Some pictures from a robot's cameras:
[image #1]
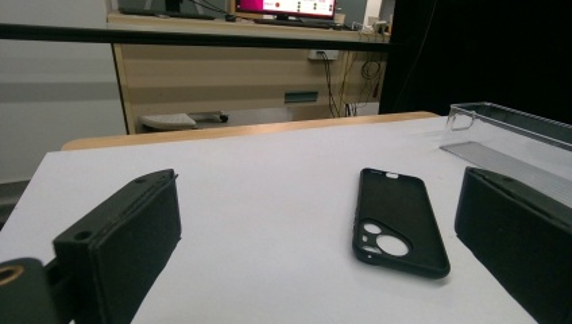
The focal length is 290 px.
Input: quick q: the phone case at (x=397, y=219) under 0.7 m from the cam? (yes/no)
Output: yes
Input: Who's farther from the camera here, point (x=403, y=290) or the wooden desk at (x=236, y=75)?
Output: the wooden desk at (x=236, y=75)
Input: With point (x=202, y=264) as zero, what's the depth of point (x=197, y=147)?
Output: ~0.190 m
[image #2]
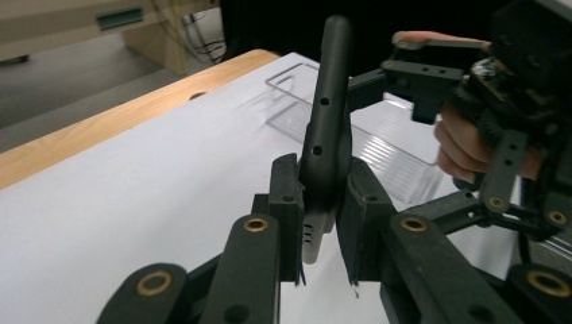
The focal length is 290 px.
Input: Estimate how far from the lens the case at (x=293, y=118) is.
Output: ~0.482 m
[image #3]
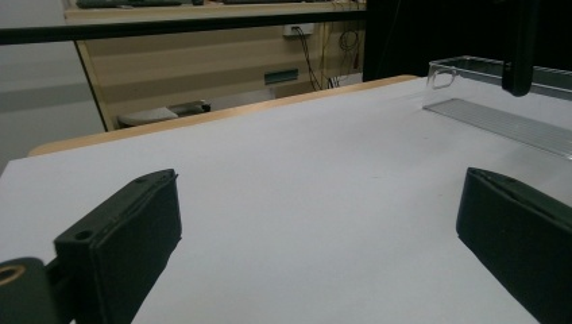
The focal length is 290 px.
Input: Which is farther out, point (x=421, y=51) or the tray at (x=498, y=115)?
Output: point (x=421, y=51)
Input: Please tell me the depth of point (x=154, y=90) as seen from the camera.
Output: ~1.361 m
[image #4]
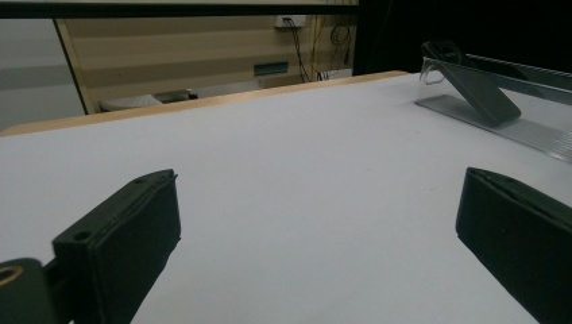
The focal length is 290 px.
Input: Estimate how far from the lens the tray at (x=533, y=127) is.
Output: ~0.346 m
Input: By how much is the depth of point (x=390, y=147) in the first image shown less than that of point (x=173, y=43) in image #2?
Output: 1.142 m
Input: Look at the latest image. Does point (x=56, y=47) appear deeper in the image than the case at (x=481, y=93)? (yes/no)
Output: yes
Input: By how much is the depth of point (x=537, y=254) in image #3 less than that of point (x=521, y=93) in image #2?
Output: 0.092 m
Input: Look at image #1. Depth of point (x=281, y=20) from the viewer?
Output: ~1.737 m
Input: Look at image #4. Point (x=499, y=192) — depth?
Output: ~0.078 m
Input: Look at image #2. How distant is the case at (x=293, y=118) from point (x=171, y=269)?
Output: ~0.437 m
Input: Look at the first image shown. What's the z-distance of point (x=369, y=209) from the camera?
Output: ~0.307 m
